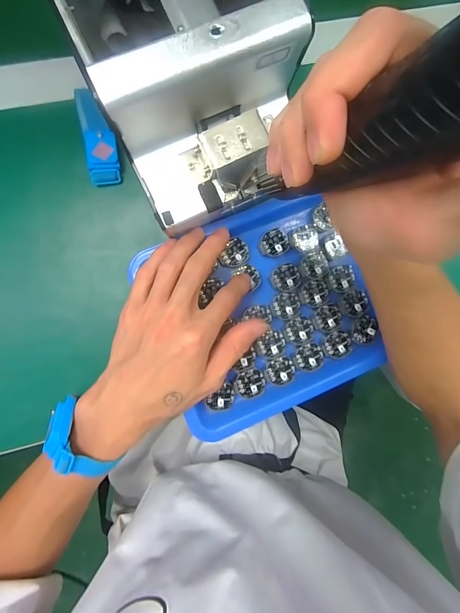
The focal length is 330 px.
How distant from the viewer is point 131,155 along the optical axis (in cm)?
21.4

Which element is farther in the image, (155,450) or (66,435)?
(155,450)

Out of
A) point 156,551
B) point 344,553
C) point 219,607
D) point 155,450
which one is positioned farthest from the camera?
point 155,450

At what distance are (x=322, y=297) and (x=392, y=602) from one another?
0.205 metres

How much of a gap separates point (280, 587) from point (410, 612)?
0.078 metres

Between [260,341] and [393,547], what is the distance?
0.177 metres

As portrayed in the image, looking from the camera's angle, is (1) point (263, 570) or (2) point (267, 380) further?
(2) point (267, 380)

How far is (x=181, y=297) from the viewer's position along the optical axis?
0.241m

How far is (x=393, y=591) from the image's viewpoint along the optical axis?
8.87 inches

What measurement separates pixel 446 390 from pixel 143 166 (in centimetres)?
26.9

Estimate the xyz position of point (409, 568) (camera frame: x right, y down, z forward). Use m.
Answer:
(0.122, 0.176, 0.246)

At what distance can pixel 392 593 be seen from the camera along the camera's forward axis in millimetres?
225

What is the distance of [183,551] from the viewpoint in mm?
278

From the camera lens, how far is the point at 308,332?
0.308 meters

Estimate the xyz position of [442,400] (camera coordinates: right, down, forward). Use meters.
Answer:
(0.160, 0.069, 0.255)

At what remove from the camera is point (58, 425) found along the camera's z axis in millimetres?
258

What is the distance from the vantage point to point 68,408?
26.7 cm

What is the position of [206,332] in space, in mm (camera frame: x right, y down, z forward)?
(-16, 17, 242)

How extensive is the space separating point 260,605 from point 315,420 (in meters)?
0.320

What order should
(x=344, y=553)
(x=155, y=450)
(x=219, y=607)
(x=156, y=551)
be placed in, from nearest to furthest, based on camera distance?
(x=219, y=607), (x=344, y=553), (x=156, y=551), (x=155, y=450)

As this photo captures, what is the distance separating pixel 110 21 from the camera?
0.686ft

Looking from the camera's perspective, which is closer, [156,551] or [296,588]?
[296,588]

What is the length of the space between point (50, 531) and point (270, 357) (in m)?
0.228
